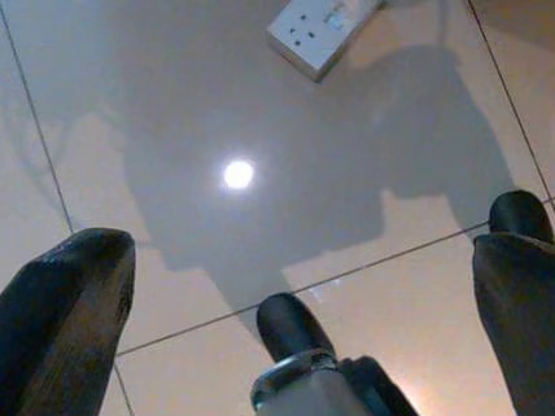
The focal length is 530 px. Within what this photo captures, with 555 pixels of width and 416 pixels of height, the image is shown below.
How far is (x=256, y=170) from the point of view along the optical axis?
0.630 meters

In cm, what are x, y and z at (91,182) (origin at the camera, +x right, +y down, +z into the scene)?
(-22.9, -3.2, 64.3)

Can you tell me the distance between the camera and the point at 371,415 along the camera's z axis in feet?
0.809

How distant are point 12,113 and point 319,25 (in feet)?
1.268

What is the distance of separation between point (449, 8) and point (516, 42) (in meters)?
0.093

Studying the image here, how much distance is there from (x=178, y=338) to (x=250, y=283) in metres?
0.109

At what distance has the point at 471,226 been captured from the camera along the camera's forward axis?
0.640 m

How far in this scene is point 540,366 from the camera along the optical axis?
82mm

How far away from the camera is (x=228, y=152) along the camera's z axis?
629mm

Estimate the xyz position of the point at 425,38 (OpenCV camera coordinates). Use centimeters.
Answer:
(17.9, -20.6, 64.2)

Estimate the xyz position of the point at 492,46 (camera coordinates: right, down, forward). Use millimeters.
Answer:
(262, -198, 651)

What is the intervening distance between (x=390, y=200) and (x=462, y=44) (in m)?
0.210

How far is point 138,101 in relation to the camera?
62.9 centimetres

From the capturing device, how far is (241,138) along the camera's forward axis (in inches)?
24.59

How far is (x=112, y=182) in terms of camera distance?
0.641 metres

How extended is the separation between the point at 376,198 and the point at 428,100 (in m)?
0.135

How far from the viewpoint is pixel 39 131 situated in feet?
2.084

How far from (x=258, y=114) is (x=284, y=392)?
0.401 meters
